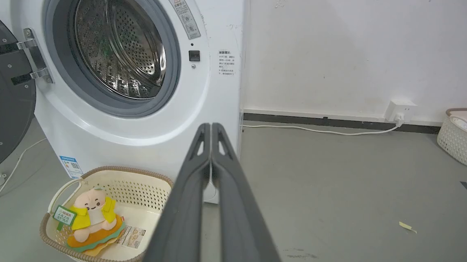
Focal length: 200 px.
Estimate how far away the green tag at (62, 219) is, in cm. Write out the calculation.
Physical size ≈ 5.0 cm
Edge pixels: (53, 214), (71, 224)
Apparent size = sqrt((71 - 53)^2 + (224 - 214)^2) = 21 px
Distance = focal length * physical size / apparent size = 200 * 5.0 / 21 = 47.6 cm
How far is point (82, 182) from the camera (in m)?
0.564
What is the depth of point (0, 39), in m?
0.415
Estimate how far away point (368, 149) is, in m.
0.808
